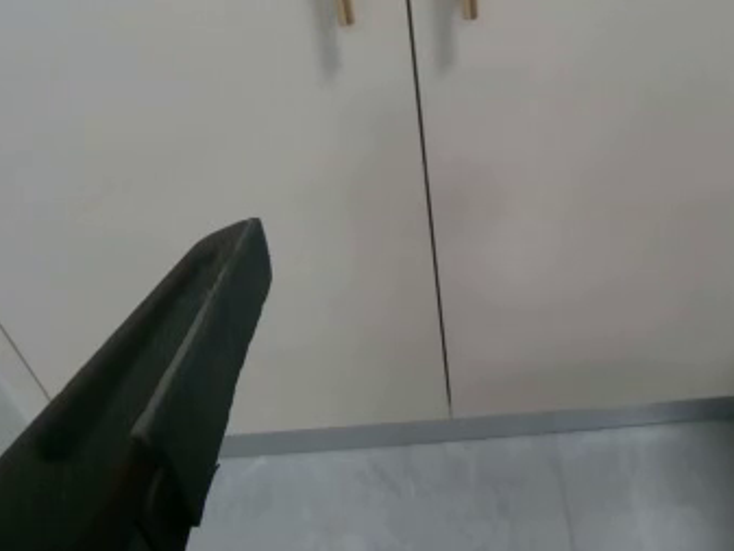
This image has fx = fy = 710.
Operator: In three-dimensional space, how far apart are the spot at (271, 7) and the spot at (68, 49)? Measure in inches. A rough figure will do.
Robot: I'd say 6 in.
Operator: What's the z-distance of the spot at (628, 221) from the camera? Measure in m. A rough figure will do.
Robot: It's roughly 0.59 m from the lens.
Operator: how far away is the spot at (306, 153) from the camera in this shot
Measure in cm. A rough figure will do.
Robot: Around 57 cm.
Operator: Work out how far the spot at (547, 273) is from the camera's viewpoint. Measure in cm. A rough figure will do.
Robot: That's 64 cm.
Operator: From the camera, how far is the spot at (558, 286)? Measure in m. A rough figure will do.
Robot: The depth is 0.65 m.
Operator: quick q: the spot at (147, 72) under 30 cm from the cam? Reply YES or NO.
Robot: NO
